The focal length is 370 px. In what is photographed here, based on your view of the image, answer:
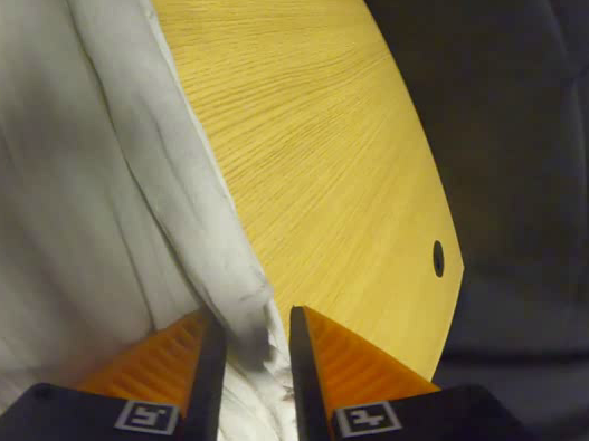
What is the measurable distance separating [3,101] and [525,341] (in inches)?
31.13

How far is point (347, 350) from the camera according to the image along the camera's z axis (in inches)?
4.52

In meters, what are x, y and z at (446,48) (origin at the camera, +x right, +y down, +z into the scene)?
(0.210, -0.245, 0.392)

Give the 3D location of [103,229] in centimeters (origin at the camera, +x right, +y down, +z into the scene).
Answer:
(-6.7, 0.6, 11.5)

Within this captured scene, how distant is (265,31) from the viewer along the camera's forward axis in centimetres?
22.2

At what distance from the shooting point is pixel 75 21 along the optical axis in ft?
0.335

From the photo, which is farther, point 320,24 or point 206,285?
point 320,24

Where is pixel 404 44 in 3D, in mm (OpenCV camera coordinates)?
(161, -270, 427)

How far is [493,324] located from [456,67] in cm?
52.4

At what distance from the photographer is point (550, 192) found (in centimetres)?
42.4

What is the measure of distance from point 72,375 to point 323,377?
8.3 centimetres

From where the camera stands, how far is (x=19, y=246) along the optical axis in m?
0.090

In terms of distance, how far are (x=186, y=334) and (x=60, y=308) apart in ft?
0.151

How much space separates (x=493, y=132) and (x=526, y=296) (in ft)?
1.182

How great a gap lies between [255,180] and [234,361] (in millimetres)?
109

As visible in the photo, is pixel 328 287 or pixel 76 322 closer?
pixel 76 322

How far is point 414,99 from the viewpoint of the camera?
47.9cm

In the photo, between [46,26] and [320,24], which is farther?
[320,24]

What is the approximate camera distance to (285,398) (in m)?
0.161

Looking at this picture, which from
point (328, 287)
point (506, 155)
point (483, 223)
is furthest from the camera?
point (483, 223)

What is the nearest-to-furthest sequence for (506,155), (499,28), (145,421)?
(145,421)
(499,28)
(506,155)

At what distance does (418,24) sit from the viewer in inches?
15.42

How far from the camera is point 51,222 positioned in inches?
3.94
